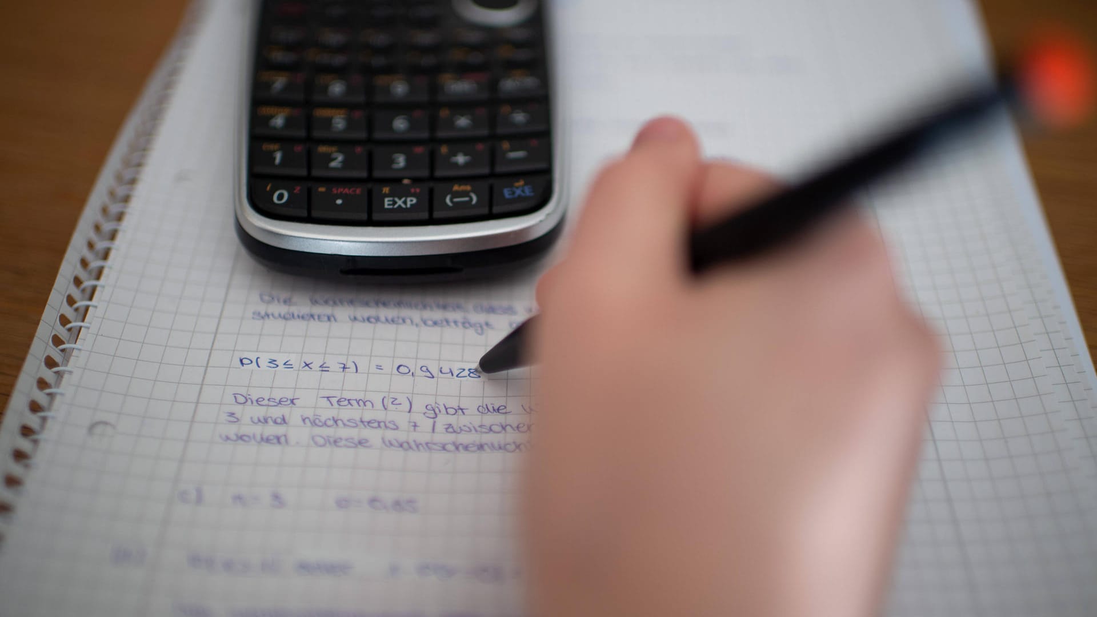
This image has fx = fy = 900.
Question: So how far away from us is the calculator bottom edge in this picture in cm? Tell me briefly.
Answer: 27.2 cm, roughly.

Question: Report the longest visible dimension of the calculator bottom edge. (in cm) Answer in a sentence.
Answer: It comes to about 8.9 cm.

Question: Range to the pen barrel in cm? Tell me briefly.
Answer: About 18.2 cm.

